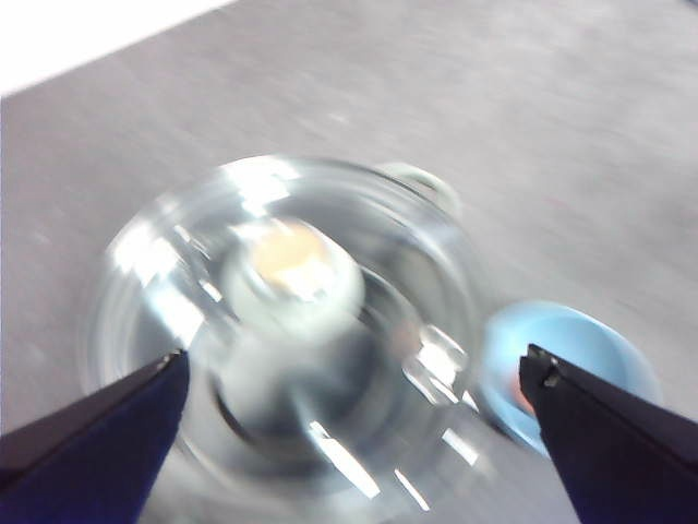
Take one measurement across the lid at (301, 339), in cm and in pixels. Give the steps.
True size ≈ 23.2 cm
Edges: (86, 334), (478, 344)
Size in pixels = √((478 − 86)² + (344 − 334)²) = 392 px
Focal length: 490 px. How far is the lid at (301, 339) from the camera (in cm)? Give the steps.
Depth = focal length × true size / size in pixels = 490 × 23.2 / 392 = 29.0 cm
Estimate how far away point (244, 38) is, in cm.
64.9
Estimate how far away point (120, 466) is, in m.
0.080
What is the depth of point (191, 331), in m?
0.342
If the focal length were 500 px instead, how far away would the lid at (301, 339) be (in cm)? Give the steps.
Depth = focal length × true size / size in pixels = 500 × 23.2 / 392 = 29.6 cm
